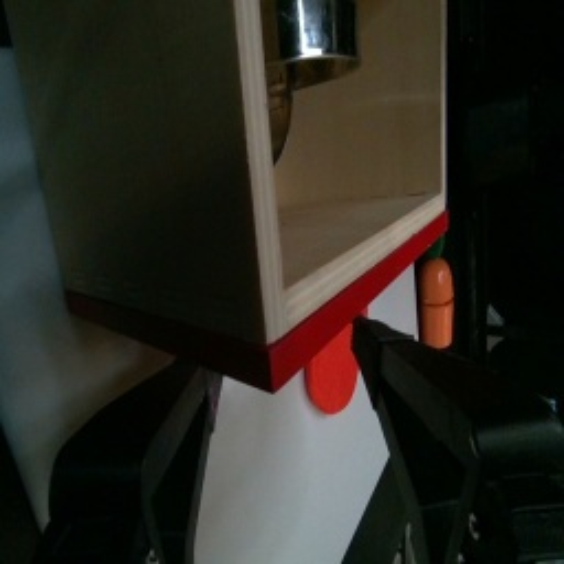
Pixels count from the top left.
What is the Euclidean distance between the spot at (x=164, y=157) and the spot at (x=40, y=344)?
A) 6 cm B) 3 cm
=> A
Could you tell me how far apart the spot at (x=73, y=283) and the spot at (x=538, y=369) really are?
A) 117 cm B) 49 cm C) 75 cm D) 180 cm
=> C
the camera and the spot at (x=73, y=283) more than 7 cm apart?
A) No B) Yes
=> B
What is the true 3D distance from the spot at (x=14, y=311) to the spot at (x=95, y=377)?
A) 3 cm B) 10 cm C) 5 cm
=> A
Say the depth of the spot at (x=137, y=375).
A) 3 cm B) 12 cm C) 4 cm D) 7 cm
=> B
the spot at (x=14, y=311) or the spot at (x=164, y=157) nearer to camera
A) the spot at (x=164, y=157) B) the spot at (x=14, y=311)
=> A
